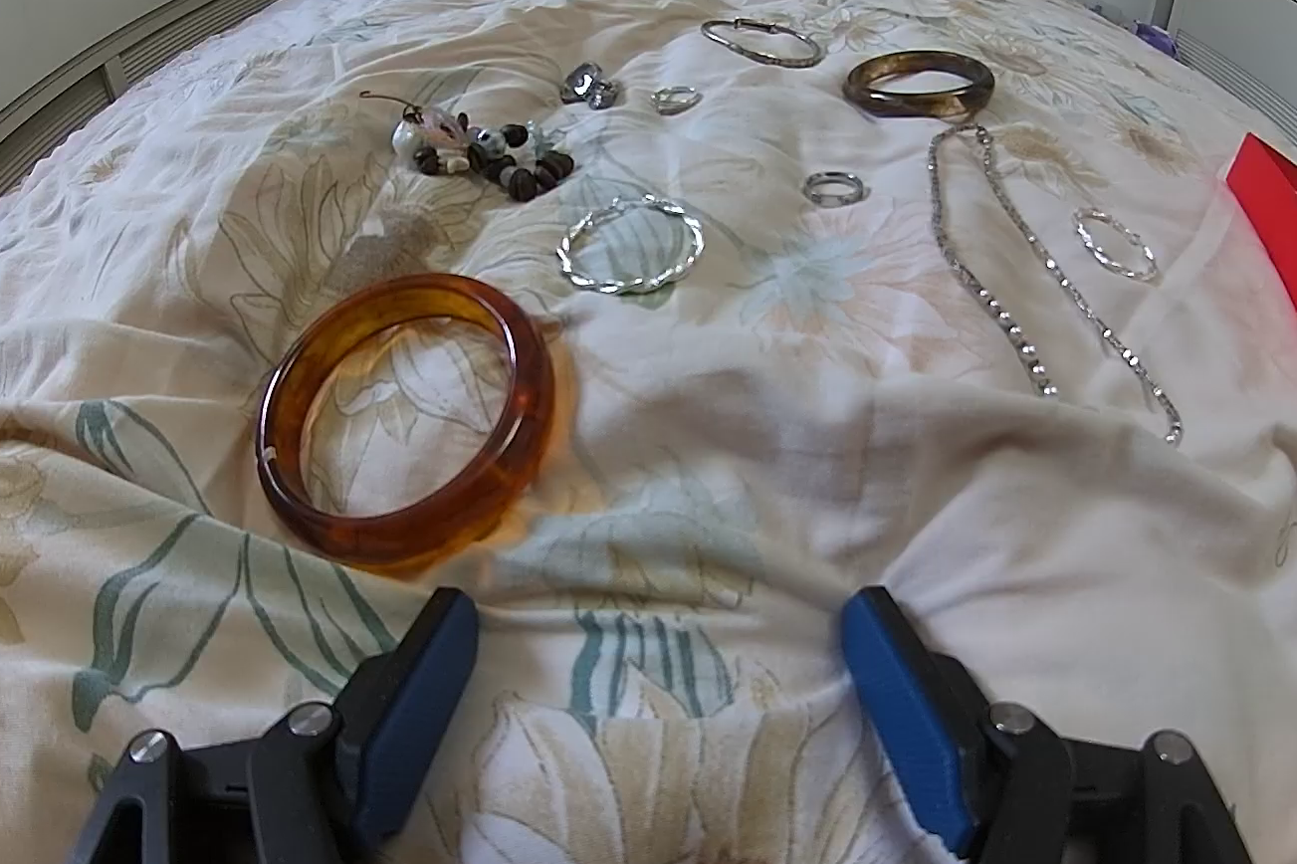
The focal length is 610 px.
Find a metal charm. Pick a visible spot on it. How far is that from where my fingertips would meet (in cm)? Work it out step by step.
Where the fingertips would meet: pixel (661, 593), depth ~ 13.1 cm
Metal charm: pixel (622, 205), depth ~ 17.5 cm
Ahead = object depth - fingertip depth = 17.5 - 13.1 = 4.4 cm
Right of the fingertips ~ -1.2 cm
Down from the fingertips ~ -10.3 cm
Straight-line distance = sqrt(ahead**2 + right**2 + down**2) = sqrt(4.4**2 + (-1.2)**2 + (-10.3)**2) = 11.3 cm
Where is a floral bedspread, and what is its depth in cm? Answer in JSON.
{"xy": [661, 843], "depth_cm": 7.7}
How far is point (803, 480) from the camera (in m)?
0.119
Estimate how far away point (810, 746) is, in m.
0.090
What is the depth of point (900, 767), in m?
0.078
